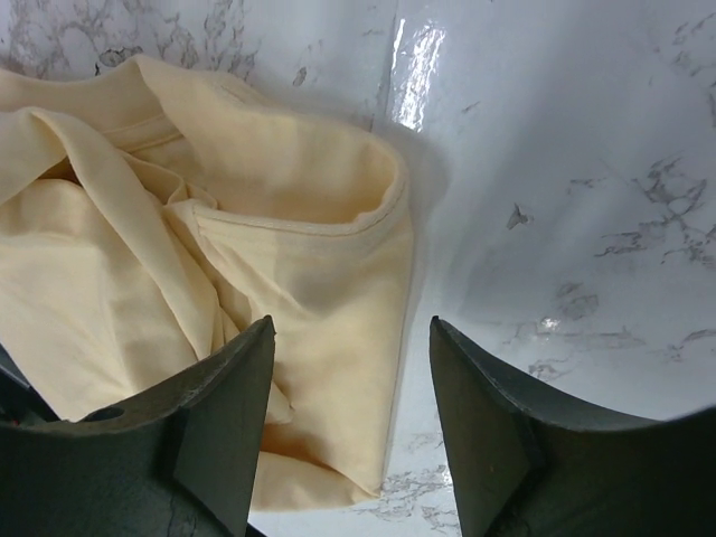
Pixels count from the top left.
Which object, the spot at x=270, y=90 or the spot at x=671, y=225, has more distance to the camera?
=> The spot at x=270, y=90.
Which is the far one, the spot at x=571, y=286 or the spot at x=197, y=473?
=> The spot at x=571, y=286.
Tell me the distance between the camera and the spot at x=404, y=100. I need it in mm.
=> About 133 mm.
